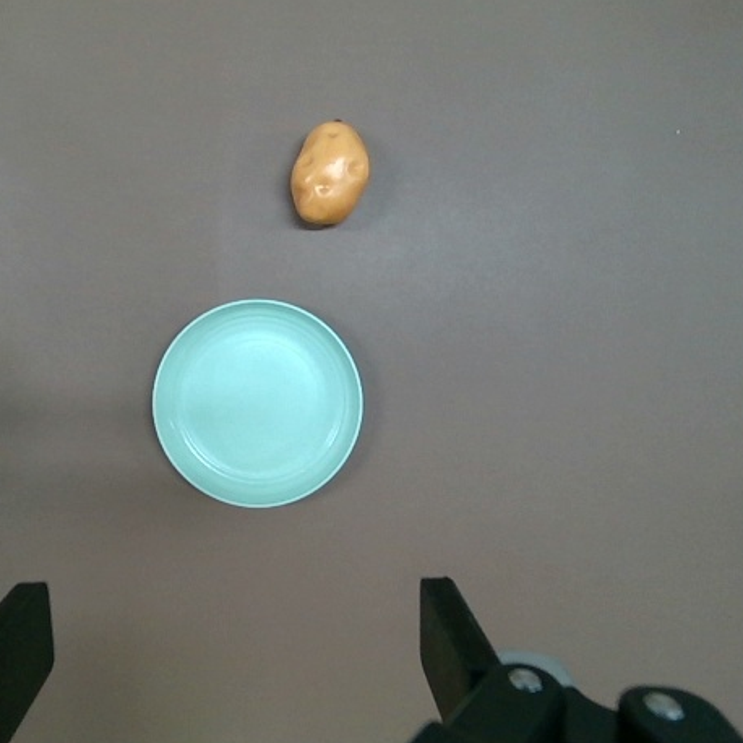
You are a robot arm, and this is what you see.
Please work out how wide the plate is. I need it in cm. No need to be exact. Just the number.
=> 20
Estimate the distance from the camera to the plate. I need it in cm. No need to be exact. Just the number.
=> 61
